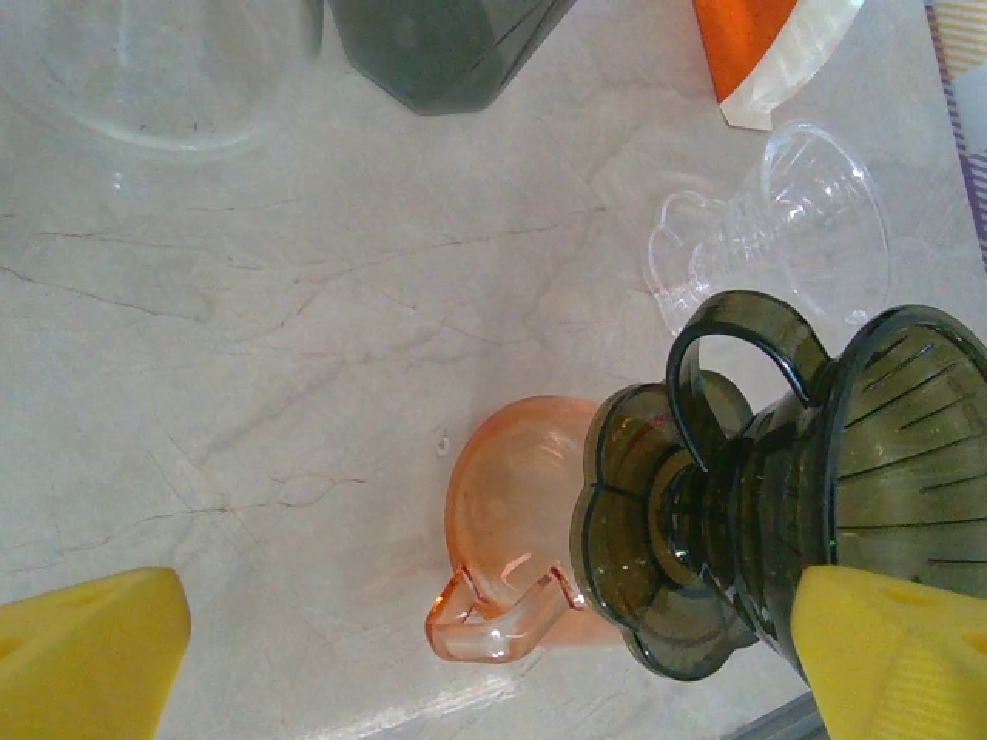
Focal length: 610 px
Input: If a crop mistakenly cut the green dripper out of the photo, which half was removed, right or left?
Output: Right.
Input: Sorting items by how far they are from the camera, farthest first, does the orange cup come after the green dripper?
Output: No.
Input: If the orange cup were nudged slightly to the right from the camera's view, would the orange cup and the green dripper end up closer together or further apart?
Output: Closer together.
